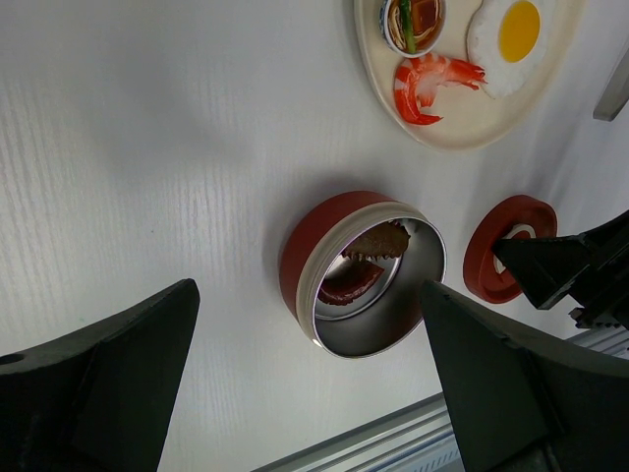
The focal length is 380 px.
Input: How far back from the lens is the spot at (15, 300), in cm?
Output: Maybe 20.4 centimetres.
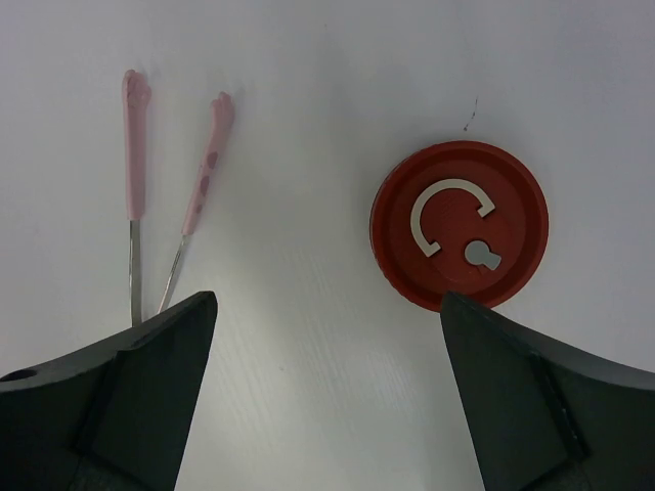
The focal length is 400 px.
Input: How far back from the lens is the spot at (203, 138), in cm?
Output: Maybe 27.9 centimetres.
